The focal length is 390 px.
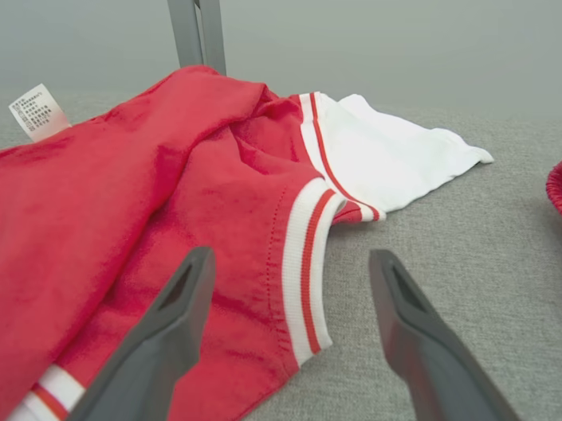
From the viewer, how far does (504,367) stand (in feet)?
0.51

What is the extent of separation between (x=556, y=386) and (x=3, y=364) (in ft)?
0.69

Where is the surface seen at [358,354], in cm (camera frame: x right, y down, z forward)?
(3.1, 5.9, 15.8)

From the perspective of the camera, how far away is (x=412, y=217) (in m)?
0.22

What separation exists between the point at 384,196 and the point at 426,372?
16.4cm

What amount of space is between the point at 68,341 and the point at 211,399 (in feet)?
0.20

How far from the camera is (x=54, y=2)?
2.004 feet

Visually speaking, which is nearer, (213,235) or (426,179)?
(213,235)

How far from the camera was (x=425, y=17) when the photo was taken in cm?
56.8

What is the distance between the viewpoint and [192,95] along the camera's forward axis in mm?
243

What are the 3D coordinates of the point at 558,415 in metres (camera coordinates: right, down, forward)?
(0.103, 0.076, 0.140)

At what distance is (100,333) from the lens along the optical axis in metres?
0.15

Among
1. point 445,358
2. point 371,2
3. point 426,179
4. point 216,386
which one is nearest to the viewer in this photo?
point 445,358

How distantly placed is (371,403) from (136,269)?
111mm

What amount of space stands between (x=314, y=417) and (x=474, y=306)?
8.9cm

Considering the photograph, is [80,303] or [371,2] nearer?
[80,303]

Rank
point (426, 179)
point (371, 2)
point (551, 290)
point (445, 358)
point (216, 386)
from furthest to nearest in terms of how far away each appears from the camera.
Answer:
point (371, 2) → point (426, 179) → point (551, 290) → point (216, 386) → point (445, 358)

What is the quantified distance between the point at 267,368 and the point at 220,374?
1.8 centimetres

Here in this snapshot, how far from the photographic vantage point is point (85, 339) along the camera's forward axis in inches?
6.05

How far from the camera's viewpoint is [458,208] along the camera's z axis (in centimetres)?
22.9

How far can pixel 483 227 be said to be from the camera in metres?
0.22

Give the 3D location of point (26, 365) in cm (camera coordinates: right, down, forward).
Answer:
(-9.3, 5.7, 13.8)
